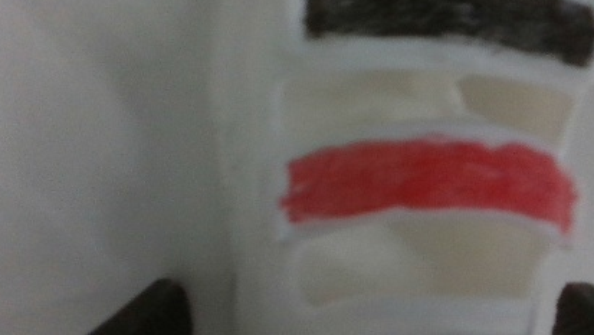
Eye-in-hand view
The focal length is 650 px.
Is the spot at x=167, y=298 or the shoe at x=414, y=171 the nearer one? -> the shoe at x=414, y=171
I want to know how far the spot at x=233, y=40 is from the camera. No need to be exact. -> 11 cm
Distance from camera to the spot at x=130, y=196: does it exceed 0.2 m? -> no
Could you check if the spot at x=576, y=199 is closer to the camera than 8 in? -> yes
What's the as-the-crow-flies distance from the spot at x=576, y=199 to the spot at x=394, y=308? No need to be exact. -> 7 cm
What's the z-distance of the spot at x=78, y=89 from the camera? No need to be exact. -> 12 cm
